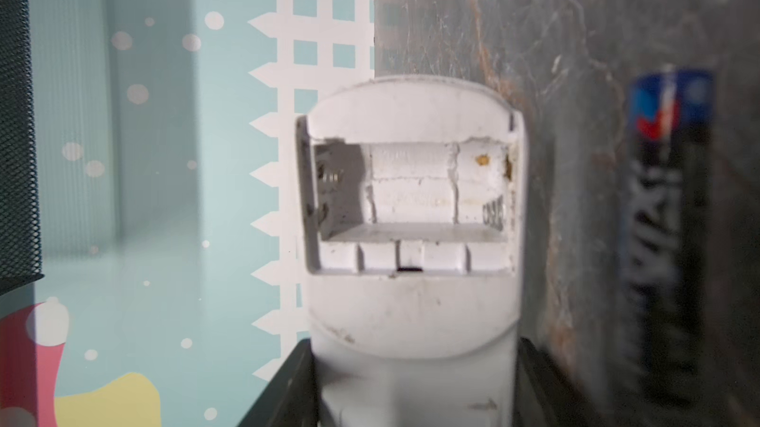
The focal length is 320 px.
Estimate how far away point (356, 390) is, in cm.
8.5
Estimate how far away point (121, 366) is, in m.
0.375
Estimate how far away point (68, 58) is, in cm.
35.9
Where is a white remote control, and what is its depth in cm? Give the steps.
Position in the image: (412, 320)
Endpoints: (307, 273), (521, 273)
Apparent span = 521 - 307 = 214 px
Real span: about 5.2 cm
Depth = focal length * real span / apparent span = 320 * 5.2 / 214 = 7.8 cm
